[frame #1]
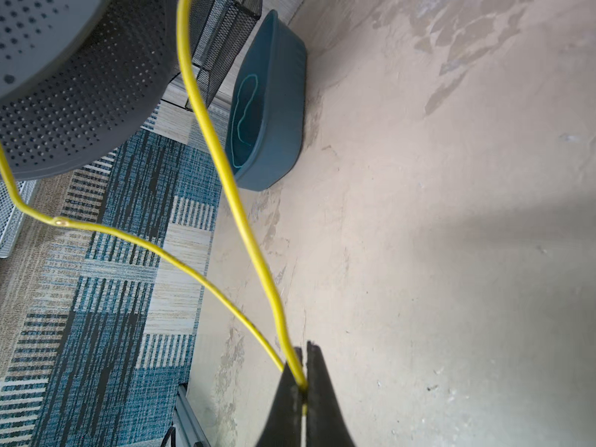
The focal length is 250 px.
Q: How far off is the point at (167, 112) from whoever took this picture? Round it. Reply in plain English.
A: That's 69 centimetres.
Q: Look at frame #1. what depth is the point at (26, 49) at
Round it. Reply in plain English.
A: Looks like 11 centimetres.
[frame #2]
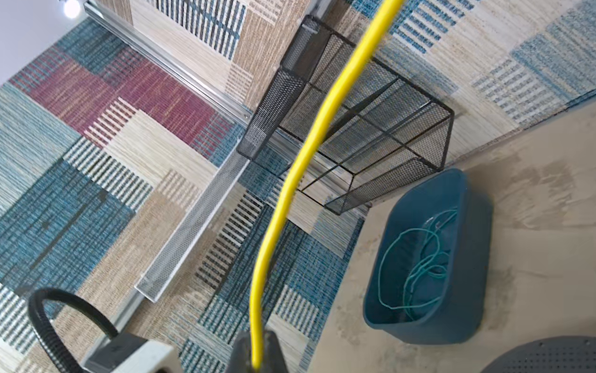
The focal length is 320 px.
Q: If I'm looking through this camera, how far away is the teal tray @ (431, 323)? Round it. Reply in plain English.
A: The depth is 41 centimetres.
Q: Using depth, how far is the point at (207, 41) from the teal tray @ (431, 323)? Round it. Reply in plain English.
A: They're about 69 centimetres apart.
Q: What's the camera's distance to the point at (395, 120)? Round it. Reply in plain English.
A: It's roughly 67 centimetres from the lens.
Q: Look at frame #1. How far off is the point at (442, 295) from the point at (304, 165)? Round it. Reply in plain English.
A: Just about 22 centimetres.
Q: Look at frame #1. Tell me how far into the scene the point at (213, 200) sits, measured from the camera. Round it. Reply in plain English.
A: That's 73 centimetres.
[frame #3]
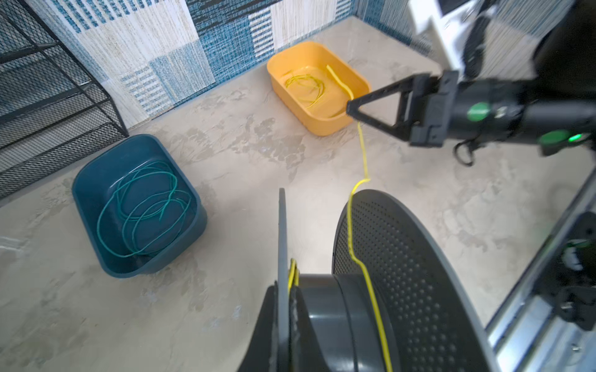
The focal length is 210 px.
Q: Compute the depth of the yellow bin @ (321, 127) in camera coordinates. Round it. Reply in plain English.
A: Looks like 44 centimetres.
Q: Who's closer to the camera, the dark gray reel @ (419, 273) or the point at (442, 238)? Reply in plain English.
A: The dark gray reel @ (419, 273) sits closer.
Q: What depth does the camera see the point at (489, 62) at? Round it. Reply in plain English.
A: 54 centimetres or so.
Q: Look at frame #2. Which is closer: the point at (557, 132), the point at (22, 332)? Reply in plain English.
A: The point at (557, 132) sits closer.
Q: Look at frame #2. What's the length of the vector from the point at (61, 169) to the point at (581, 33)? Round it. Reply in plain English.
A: approx 95 centimetres
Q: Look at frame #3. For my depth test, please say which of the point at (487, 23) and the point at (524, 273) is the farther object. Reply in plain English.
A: That's the point at (524, 273).
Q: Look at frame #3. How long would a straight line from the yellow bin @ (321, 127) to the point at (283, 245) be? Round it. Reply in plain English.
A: They're about 38 centimetres apart.
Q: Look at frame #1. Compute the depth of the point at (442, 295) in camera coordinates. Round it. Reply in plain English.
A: Maybe 16 centimetres.
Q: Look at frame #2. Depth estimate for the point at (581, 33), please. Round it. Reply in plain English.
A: The camera is 46 centimetres from the point at (581, 33).
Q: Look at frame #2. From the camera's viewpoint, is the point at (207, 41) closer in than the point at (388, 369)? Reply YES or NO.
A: NO
